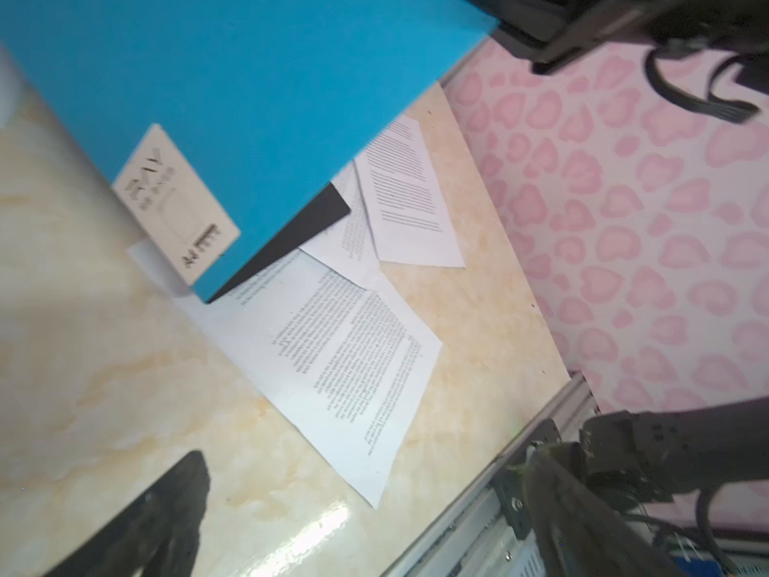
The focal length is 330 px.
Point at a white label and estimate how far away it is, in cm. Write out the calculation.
Location: (161, 189)
Opposite edges: (133, 153), (215, 260)
Apparent size = √((215 - 133)² + (260 - 153)²) = 135 px
Physical size ≈ 8.0 cm
Depth = focal length × physical size / apparent size = 330 × 8.0 / 135 = 19.6 cm
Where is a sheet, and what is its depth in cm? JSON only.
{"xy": [331, 345], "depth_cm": 33.7}
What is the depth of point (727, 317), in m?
0.547
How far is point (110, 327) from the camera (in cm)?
22.8
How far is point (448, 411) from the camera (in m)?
0.406
